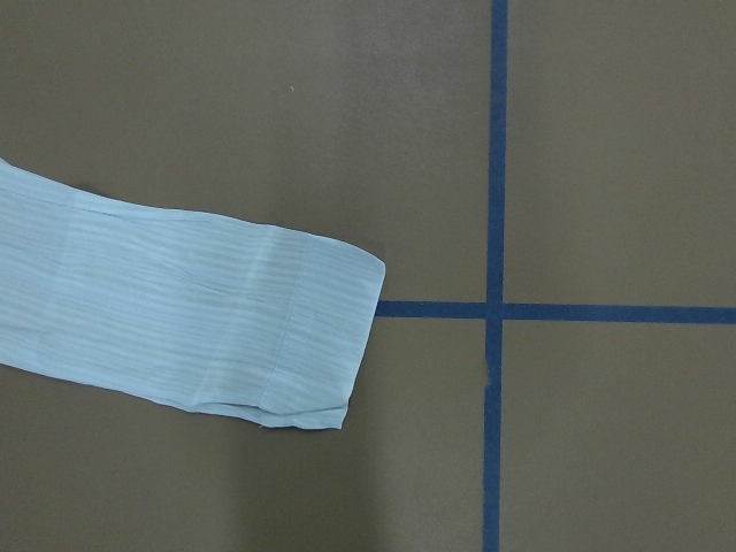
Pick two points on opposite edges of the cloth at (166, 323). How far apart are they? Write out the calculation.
Physical size: about 12.1 cm
Opposite edges: (149, 399), (193, 212)
Size in the image = sqrt((193 - 149)^2 + (399 - 212)^2) = 192 px
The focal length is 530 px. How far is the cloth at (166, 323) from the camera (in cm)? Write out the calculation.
Depth = focal length * physical size / size in the image = 530 * 12.1 / 192 = 33.4 cm
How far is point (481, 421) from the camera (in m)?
0.323
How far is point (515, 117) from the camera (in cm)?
33.1
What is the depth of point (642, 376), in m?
0.320
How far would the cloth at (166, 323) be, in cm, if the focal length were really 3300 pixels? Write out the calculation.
Depth = focal length * physical size / size in the image = 3300 * 12.1 / 192 = 208.0 cm
